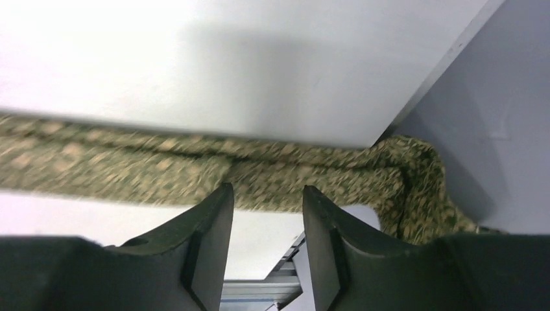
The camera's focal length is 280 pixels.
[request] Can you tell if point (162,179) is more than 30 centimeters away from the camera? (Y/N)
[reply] N
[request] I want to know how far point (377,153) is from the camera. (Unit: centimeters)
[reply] about 15.7 centimeters
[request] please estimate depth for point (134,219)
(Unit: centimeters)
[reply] about 19.2 centimeters
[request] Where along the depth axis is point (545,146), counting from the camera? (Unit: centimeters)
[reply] about 11.6 centimeters
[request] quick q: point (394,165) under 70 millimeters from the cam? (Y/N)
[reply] N
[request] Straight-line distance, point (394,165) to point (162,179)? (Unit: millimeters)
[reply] about 129 millimeters
